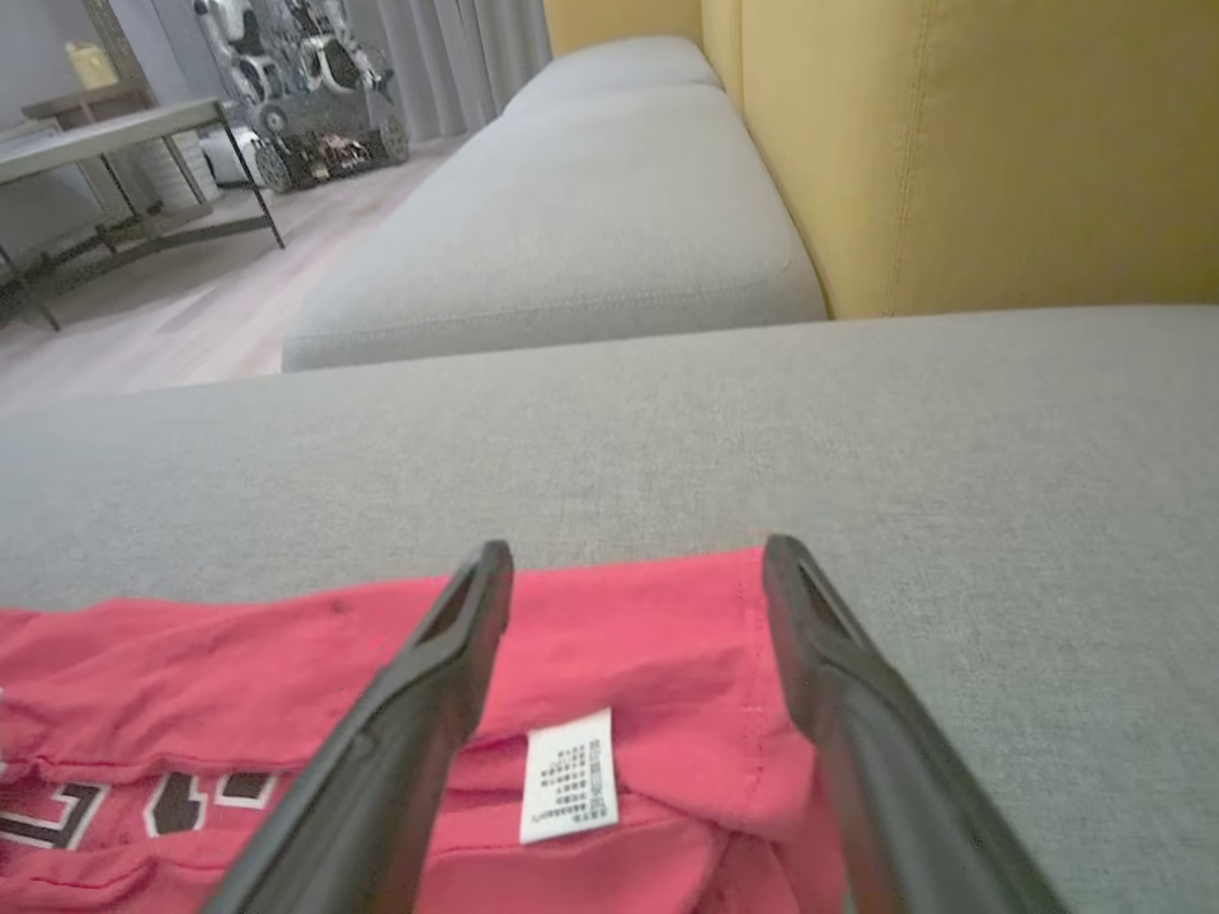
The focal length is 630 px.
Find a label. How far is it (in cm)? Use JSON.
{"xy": [569, 774], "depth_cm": 16.4}
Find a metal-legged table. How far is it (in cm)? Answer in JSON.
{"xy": [69, 141], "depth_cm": 162.5}
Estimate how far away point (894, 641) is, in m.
0.21
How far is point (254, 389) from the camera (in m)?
0.45
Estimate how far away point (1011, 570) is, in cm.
22.5
